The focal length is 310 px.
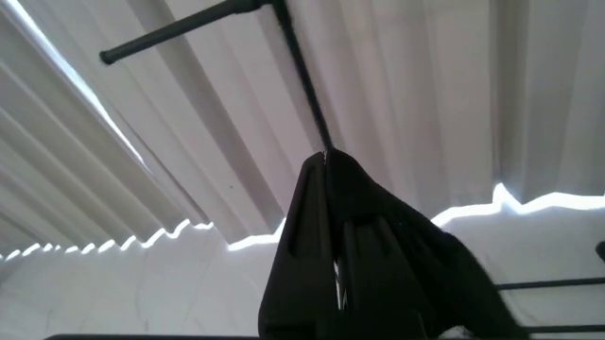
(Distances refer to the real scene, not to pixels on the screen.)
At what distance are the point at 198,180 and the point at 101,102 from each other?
1.525ft

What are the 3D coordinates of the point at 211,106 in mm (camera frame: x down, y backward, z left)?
(-228, -1077, 312)

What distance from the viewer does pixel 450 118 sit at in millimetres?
1019

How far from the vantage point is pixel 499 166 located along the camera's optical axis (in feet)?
3.735

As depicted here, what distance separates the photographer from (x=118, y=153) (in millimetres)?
1482

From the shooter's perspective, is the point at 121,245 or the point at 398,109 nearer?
the point at 398,109

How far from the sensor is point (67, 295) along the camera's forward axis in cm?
176.0

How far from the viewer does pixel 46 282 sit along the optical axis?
74.68 inches

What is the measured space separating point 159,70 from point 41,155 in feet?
3.134

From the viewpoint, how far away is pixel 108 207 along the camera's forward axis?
169.2 centimetres

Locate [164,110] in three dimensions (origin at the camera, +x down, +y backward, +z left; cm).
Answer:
(-21.3, -107.9, 48.1)

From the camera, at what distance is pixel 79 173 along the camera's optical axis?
153.9 centimetres

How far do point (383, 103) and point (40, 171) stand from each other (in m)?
1.692

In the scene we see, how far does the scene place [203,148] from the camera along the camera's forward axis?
1179 mm

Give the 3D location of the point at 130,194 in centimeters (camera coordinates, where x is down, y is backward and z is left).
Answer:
(12.4, -161.6, 89.8)

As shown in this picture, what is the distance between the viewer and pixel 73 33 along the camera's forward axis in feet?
3.145

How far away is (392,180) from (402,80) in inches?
16.65

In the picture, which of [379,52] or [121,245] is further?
[121,245]

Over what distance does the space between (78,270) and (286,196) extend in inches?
59.42

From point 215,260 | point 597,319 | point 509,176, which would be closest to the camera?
point 597,319

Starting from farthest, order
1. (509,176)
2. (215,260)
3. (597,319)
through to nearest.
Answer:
(215,260) > (509,176) > (597,319)

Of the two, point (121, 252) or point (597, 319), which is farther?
point (121, 252)

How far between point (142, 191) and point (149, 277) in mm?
469
